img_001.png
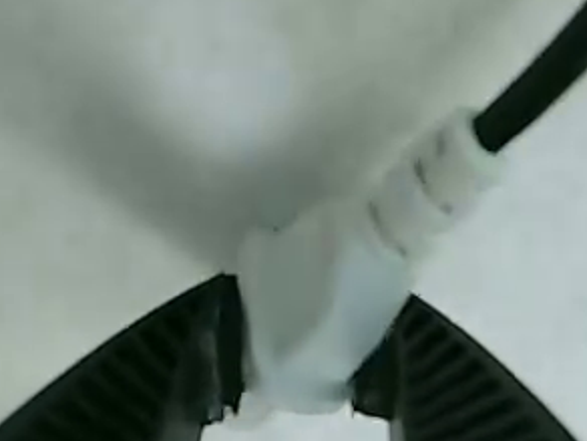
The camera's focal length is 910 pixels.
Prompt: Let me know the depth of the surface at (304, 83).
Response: 105 mm

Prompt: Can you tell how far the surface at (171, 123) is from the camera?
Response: 111 mm

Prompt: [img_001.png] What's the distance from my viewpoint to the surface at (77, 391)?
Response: 106 mm

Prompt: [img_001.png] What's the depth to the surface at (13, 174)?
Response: 120 mm

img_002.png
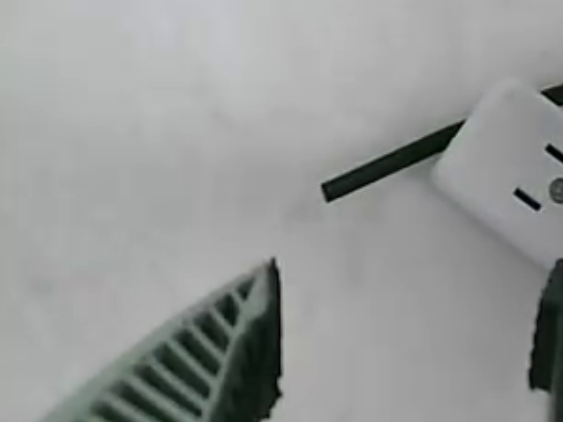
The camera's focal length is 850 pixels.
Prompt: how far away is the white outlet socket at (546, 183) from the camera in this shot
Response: 170 mm

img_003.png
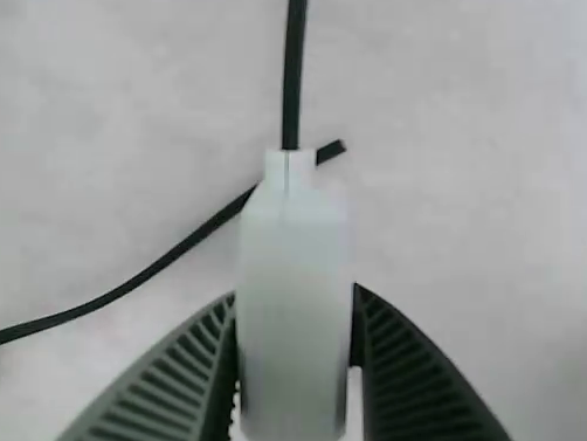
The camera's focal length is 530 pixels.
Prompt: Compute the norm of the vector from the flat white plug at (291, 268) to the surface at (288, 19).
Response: 51 mm

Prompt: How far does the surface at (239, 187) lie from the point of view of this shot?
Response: 134 mm

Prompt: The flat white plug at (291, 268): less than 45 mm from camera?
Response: no

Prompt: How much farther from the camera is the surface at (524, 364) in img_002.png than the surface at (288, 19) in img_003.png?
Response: 76 mm

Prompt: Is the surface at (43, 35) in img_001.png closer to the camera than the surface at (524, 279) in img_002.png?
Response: yes

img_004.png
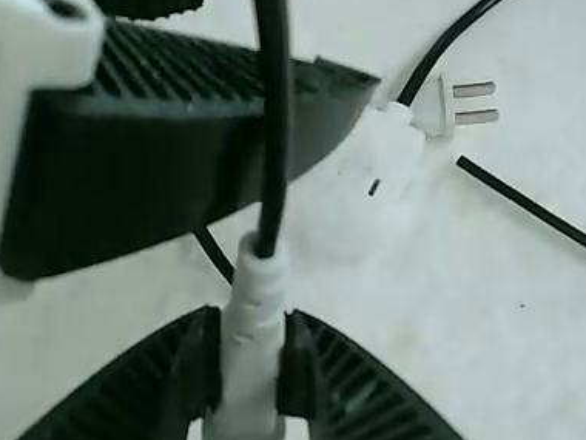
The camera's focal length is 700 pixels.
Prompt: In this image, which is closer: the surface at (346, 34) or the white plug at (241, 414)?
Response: the white plug at (241, 414)

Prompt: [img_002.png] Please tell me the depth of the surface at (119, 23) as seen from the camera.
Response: 193 mm

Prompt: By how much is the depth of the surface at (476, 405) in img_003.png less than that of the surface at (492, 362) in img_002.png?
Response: 92 mm

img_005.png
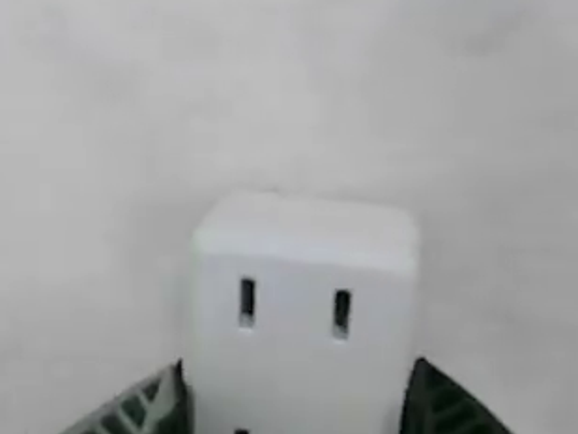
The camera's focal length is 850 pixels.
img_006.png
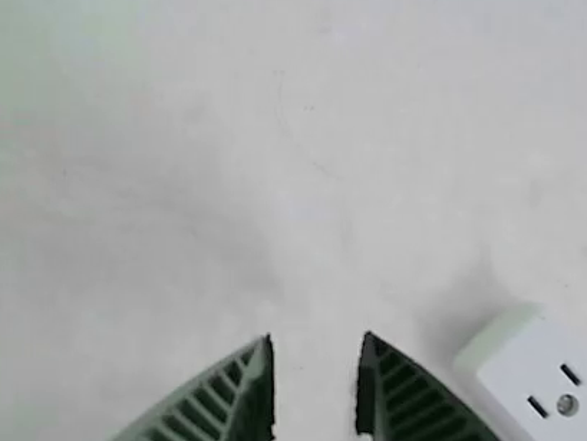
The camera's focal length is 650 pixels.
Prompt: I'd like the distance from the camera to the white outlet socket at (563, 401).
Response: 156 mm

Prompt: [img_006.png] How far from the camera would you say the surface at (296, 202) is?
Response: 173 mm

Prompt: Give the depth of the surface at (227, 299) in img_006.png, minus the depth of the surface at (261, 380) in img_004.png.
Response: 46 mm

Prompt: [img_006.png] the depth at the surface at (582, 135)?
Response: 174 mm

